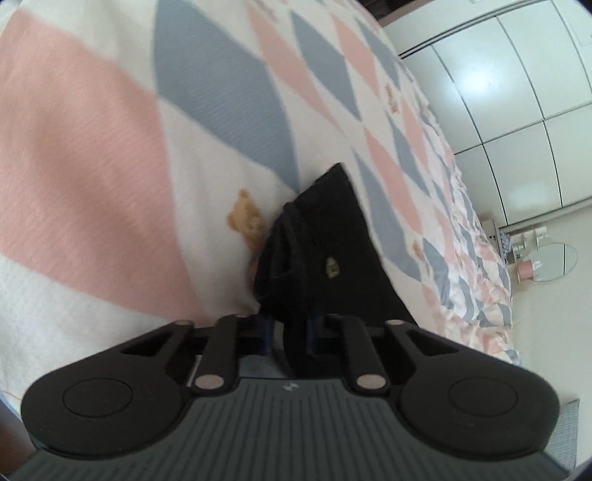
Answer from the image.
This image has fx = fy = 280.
| the surface at (471,151) z-depth | 1727 mm |
| the bed located at (93,155) z-depth | 97 mm |
| the surface at (160,123) z-depth | 130 mm |
| the surface at (137,110) z-depth | 121 mm |
